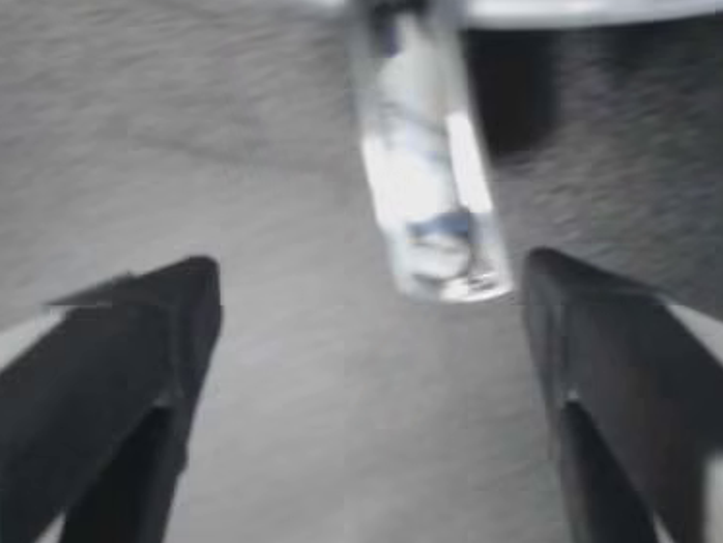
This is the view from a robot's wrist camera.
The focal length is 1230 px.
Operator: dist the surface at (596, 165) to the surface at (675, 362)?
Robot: approx 7.9 cm
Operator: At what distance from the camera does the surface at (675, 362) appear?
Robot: 8.5 cm from the camera.
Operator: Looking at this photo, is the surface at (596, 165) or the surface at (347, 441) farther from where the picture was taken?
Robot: The surface at (347, 441), it's more distant.
